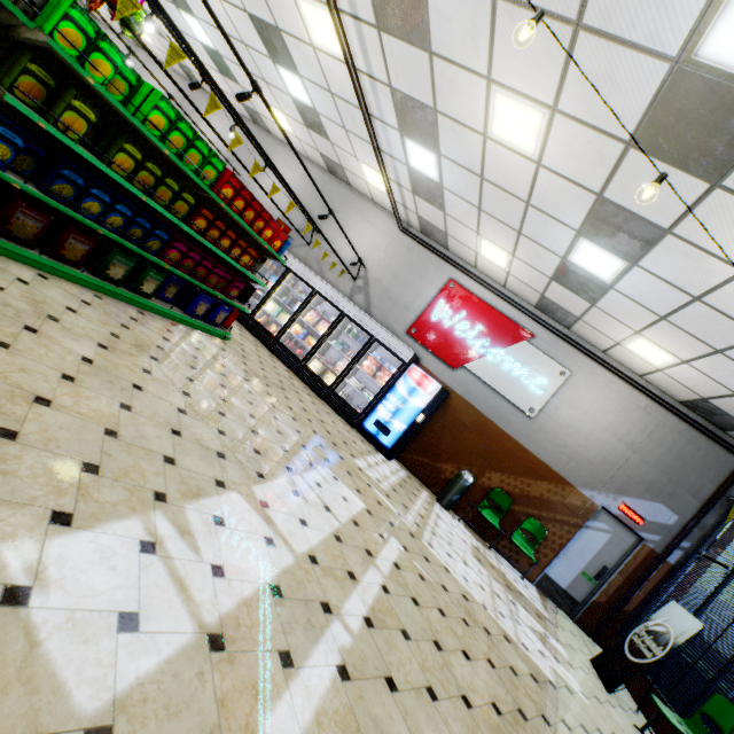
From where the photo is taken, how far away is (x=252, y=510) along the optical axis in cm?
301

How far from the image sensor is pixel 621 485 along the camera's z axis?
309 inches

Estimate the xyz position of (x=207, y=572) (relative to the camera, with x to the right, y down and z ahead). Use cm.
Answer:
(-94, 121, 216)

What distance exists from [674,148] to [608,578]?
314 inches

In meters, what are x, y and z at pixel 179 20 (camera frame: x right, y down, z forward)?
(-4.72, -8.74, 9.24)

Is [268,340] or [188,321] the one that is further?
[268,340]

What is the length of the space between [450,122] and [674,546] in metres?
9.00

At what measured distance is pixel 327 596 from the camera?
275 centimetres

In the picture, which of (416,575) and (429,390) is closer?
(416,575)

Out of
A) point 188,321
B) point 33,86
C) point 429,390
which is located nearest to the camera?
point 33,86

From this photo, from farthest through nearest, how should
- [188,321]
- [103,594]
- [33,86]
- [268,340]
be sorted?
[268,340] → [188,321] → [33,86] → [103,594]

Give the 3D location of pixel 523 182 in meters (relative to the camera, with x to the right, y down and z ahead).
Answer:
(2.32, -2.73, 5.44)

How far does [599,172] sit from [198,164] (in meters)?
4.91

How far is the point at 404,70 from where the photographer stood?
17.1 ft

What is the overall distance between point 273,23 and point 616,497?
1134cm

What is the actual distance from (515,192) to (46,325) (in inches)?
244

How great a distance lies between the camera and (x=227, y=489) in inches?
119

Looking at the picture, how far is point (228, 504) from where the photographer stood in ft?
9.40

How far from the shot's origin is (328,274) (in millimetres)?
10453

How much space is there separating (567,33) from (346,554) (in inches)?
206

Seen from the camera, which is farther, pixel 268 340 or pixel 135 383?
pixel 268 340

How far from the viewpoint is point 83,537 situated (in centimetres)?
182

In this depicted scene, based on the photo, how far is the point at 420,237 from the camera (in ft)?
32.6
